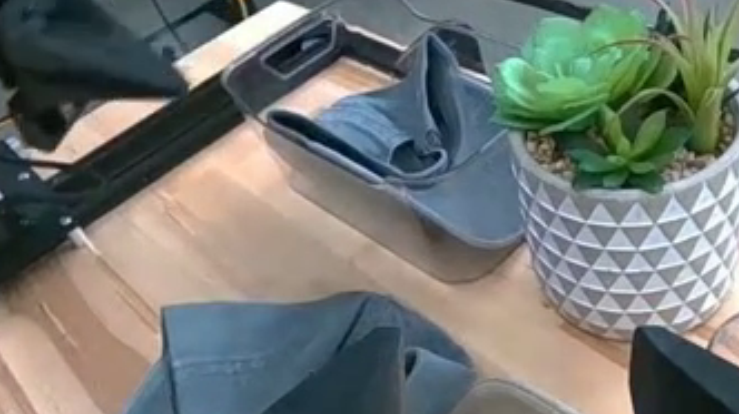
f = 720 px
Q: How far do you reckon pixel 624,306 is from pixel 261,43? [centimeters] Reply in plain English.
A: Measured in 3D, the distance from pixel 624,306 to pixel 261,43 is 50.6 cm.
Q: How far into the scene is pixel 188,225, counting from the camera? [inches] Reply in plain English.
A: Along the camera's viewing axis, pixel 188,225 is 24.8 in out.
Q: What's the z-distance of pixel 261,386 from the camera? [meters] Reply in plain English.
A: Looking through the camera, pixel 261,386 is about 0.442 m away.
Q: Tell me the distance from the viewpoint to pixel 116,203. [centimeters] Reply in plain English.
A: The estimated depth of pixel 116,203 from the camera is 68.4 cm.
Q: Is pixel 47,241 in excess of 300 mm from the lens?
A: Yes.
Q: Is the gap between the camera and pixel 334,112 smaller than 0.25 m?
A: No.
